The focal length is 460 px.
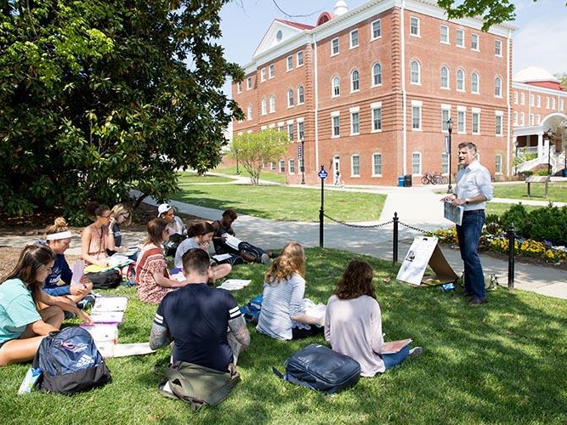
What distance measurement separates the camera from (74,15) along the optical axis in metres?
11.2

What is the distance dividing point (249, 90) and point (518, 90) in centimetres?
3748

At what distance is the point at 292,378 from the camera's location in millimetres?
3946

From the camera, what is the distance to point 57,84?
1190cm

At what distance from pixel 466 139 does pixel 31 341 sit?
39937 millimetres

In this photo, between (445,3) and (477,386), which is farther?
(445,3)

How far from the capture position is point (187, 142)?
1411 centimetres

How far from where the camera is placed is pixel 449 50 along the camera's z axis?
37.8m

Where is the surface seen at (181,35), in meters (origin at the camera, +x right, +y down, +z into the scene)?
(-3.07, -5.33, 13.83)

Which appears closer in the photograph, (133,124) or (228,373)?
(228,373)

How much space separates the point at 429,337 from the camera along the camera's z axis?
4959mm

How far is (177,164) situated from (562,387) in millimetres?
12286

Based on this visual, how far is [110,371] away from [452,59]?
40.1 metres

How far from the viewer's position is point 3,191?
1251 centimetres

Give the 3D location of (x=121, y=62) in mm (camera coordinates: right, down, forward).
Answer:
(-4329, -4001, 12281)

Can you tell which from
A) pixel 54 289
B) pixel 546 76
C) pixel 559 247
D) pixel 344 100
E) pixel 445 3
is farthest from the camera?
pixel 546 76

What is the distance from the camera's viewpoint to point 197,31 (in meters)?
14.3

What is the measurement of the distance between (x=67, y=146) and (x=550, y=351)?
37.2 ft

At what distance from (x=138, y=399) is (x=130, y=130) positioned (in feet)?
31.3

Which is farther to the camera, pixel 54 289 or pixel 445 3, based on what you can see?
pixel 445 3

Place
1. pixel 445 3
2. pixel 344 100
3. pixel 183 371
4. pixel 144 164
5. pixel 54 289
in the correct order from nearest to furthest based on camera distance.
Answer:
1. pixel 183 371
2. pixel 54 289
3. pixel 445 3
4. pixel 144 164
5. pixel 344 100

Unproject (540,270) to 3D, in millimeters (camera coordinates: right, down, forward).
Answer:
(4527, 1027, 8015)

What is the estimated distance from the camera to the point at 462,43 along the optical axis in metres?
38.7
